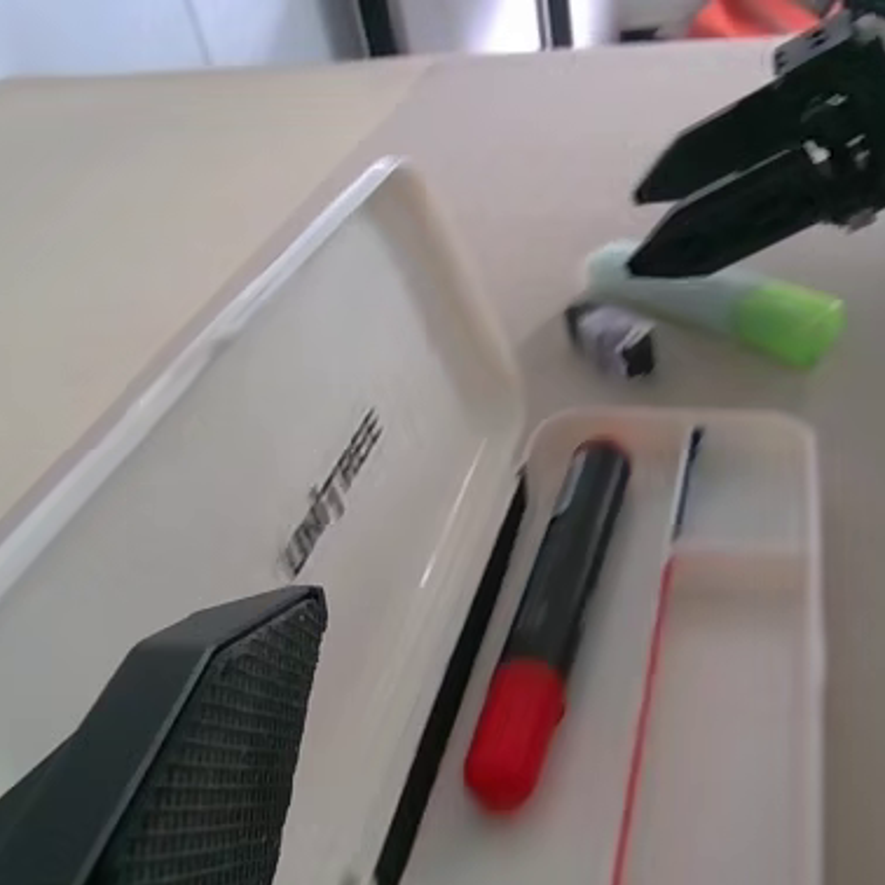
Of the red marker at 520,712 or the case lid, which would a right-moving sweep hit last? Return JSON. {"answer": "the red marker"}
Would sliding the case lid leftward in the image start closing the horizontal gap to the light green marker at 787,321? Return JSON. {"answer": "no"}
If objects were handed over in order from the top of the image to the bottom, which of the case lid or the red marker at 520,712 would be handed over last? Return JSON. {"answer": "the red marker"}
If I push the light green marker at 787,321 from its left side, will it move toward the centre or away from the centre of the photo? Return JSON. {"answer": "away from the centre"}
Measuring in pixels up from the bottom edge of the photo, is the red marker at 520,712 at a greater height than the light green marker at 787,321? Return JSON. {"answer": "no"}
